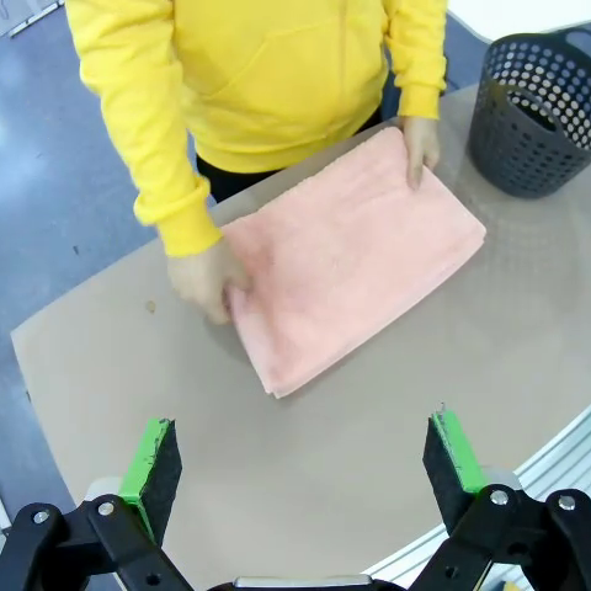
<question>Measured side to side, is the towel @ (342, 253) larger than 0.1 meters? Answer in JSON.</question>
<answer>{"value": true}</answer>
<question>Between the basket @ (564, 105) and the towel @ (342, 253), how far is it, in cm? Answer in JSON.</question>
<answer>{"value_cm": 50.0}</answer>
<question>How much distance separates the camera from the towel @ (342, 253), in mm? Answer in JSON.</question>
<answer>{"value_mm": 652}</answer>
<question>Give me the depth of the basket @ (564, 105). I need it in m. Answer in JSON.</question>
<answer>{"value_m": 0.656}</answer>
